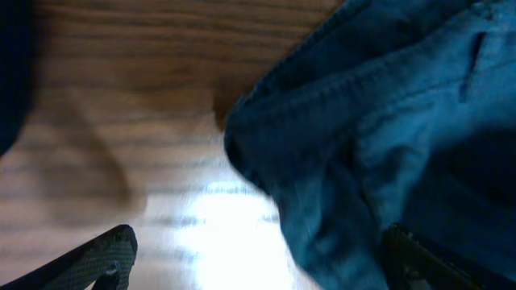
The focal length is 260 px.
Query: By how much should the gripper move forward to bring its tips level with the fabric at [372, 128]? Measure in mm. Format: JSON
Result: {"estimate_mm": 27}
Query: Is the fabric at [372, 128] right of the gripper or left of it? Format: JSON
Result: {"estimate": "right"}
